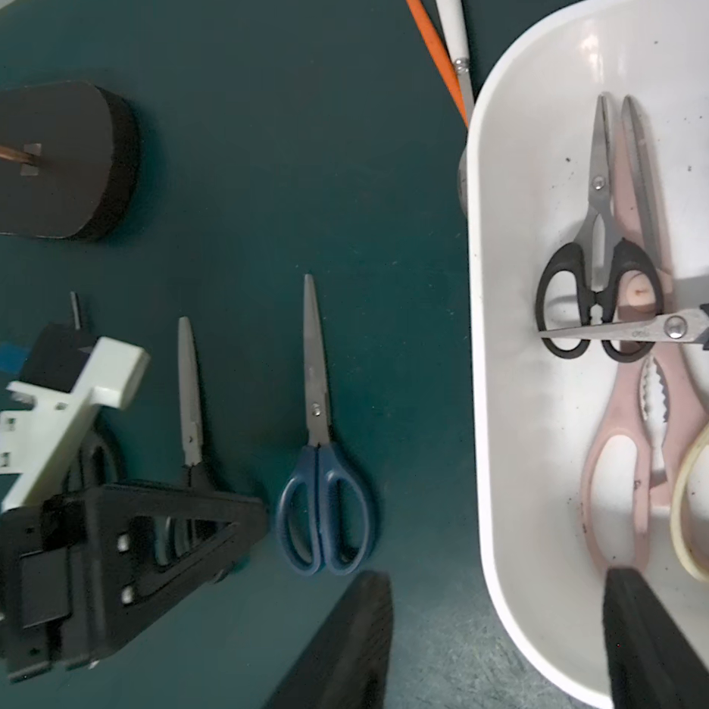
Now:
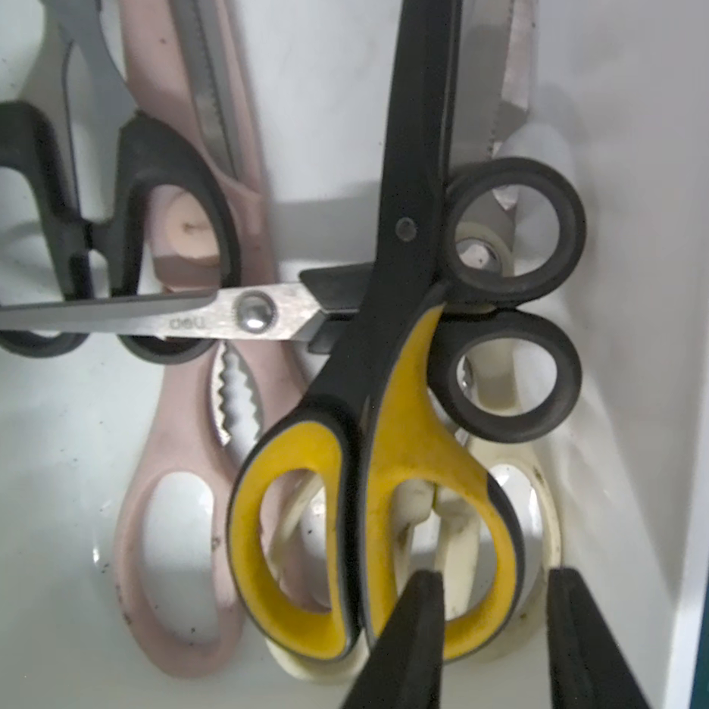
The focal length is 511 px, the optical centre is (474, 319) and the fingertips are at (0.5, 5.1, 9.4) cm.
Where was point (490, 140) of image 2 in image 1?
out of view
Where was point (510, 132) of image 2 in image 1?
out of view
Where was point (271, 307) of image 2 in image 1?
[684, 324]
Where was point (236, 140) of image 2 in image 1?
[659, 250]
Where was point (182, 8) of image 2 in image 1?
[640, 193]
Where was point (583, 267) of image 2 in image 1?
out of view
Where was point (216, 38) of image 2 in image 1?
[654, 203]
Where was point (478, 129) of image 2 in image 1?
out of view
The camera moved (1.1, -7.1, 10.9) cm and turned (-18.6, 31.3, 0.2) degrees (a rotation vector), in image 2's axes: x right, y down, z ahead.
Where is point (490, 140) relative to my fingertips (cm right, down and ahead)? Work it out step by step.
In image 1: out of view, so can't triangulate
Depth ≈ 12.8 cm
Right of the camera ≈ 0.4 cm
Down from the camera ≈ -4.2 cm
Offset = (right, down, depth) - fingertips = (0.4, -4.2, 12.8) - (0.5, 5.1, 9.4) = (-0.1, -9.3, 3.4) cm
Is that point where the fingertips would close? no
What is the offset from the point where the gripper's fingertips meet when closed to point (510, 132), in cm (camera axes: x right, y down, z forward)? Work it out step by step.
In image 1: out of view, so can't triangulate
Depth ≈ 13.0 cm
Right of the camera ≈ 0.9 cm
Down from the camera ≈ -4.4 cm
Offset = (right, down, depth) - fingertips = (0.9, -4.4, 13.0) - (0.5, 5.1, 9.4) = (0.4, -9.5, 3.6) cm
Is that point where the fingertips would close? no
